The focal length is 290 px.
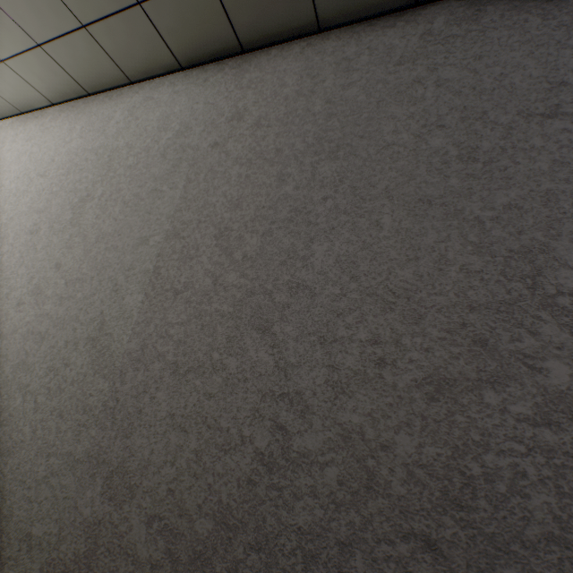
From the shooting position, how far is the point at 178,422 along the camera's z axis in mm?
1134

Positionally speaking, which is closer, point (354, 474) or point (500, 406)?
point (500, 406)

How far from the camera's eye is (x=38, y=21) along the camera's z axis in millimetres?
1897

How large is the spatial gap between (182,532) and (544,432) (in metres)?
1.16

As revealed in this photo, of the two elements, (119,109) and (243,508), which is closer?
(243,508)

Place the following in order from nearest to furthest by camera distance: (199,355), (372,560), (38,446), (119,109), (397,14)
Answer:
(372,560)
(199,355)
(38,446)
(397,14)
(119,109)

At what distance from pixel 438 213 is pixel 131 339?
1431 mm

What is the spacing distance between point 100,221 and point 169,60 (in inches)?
48.2

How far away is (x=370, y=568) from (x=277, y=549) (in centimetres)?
28

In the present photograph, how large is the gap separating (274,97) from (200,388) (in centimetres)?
155

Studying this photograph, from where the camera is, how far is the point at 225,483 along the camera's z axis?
1.00m

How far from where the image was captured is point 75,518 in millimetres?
1148

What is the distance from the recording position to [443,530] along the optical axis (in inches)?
30.0

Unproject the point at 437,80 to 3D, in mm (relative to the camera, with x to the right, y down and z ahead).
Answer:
(659, -902, 1252)

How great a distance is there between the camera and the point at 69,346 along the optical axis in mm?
1494

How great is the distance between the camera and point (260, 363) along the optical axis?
3.60 ft

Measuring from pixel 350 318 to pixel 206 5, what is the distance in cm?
193

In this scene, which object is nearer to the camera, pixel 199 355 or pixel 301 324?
pixel 301 324

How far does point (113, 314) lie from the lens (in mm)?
1460

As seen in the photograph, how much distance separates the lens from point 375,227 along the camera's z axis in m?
1.12

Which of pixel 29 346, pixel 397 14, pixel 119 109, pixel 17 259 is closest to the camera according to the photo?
pixel 397 14

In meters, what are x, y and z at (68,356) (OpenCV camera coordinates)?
(-1.12, 0.36, 1.47)

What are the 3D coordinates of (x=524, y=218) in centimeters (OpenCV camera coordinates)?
(79, -22, 95)
